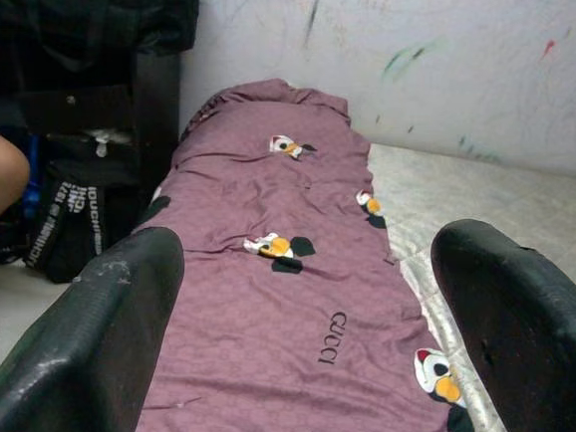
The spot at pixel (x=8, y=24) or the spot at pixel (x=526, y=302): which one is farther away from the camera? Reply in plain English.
Probably the spot at pixel (x=8, y=24).
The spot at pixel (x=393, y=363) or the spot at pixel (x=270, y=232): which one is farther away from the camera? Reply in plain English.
Probably the spot at pixel (x=270, y=232).
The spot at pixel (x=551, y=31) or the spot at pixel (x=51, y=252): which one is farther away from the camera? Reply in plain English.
Probably the spot at pixel (x=551, y=31).
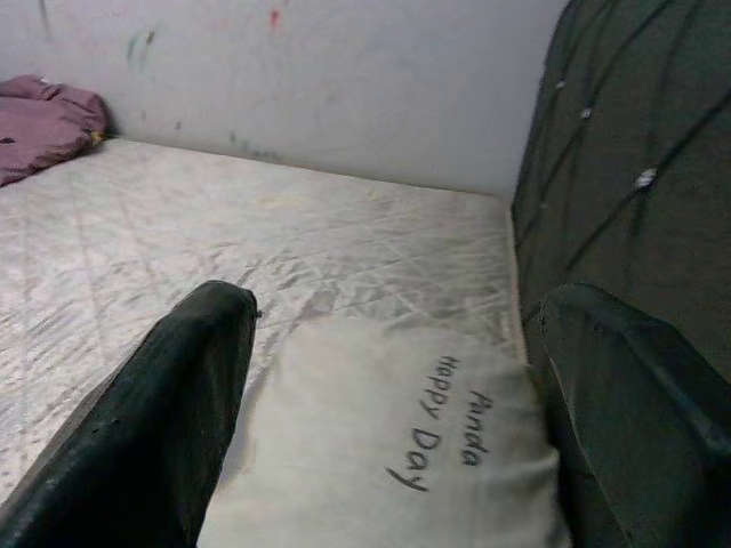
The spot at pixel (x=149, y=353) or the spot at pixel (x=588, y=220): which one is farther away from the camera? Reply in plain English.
Probably the spot at pixel (x=588, y=220).
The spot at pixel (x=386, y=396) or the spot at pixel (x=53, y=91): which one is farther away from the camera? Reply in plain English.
Probably the spot at pixel (x=53, y=91).
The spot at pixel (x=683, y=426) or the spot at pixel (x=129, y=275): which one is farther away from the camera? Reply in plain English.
Probably the spot at pixel (x=129, y=275).
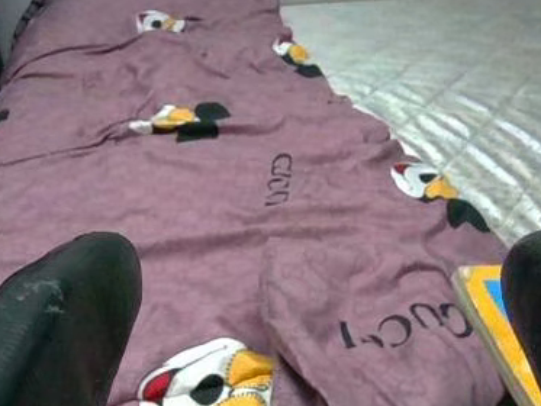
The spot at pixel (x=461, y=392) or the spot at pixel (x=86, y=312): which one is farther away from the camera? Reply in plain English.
Probably the spot at pixel (x=461, y=392).
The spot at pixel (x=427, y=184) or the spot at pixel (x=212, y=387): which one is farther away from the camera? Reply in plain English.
Probably the spot at pixel (x=427, y=184).
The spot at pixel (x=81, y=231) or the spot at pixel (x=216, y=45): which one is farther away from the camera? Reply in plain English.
Probably the spot at pixel (x=216, y=45).
